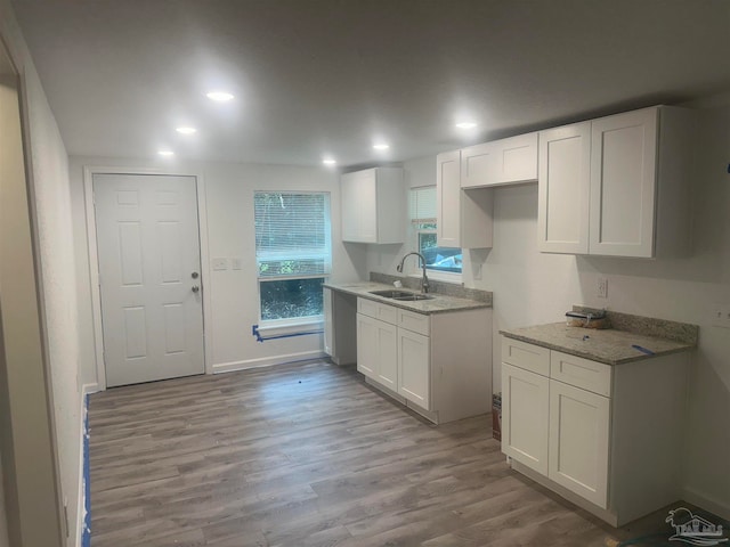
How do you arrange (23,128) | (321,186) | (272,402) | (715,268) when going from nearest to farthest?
1. (23,128)
2. (715,268)
3. (272,402)
4. (321,186)

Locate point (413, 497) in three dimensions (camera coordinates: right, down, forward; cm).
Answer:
(28, 129, 291)

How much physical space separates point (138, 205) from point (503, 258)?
3.48 meters

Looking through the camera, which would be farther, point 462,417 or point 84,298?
point 84,298

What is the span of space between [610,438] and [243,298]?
392 cm

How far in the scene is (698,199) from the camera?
2709 mm

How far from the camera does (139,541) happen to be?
2539 mm

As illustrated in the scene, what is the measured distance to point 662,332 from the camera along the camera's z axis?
2.88 metres

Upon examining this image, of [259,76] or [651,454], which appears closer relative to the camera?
[259,76]

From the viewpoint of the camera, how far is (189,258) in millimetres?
5172

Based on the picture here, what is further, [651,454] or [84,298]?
[84,298]

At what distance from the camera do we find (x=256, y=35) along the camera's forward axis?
1716 millimetres

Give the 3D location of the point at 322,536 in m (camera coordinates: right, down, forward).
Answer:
(-0.22, 1.33, 2.56)

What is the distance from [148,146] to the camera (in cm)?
416

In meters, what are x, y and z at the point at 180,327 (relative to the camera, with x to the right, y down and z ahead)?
(-1.89, 0.56, 5.19)

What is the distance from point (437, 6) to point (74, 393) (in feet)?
10.0

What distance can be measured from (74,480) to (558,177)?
10.5ft

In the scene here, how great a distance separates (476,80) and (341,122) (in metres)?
1.14

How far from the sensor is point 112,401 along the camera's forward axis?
14.9 feet

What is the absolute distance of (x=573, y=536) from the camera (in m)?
2.54

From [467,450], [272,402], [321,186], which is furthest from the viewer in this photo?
[321,186]

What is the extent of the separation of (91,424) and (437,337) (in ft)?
9.26

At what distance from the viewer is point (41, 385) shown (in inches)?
65.7
